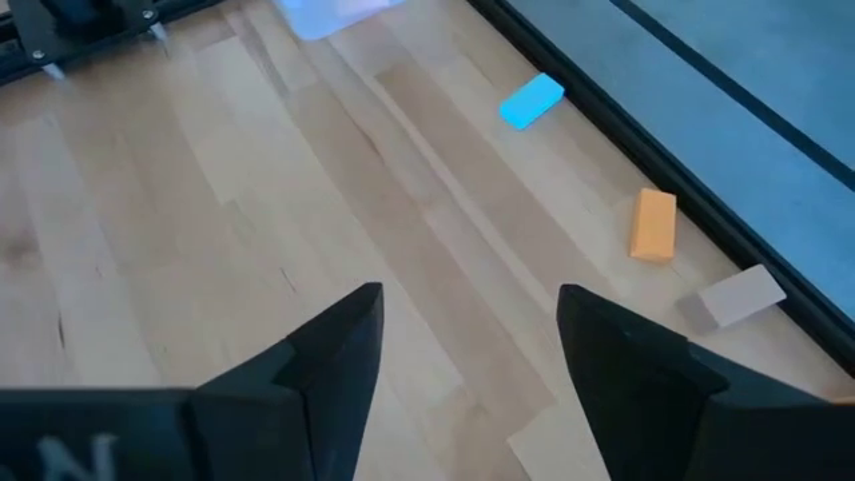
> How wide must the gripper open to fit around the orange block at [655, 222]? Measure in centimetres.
3.3 cm.
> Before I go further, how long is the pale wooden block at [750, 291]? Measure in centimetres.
6.6 cm.
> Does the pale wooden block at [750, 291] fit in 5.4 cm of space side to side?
Yes.
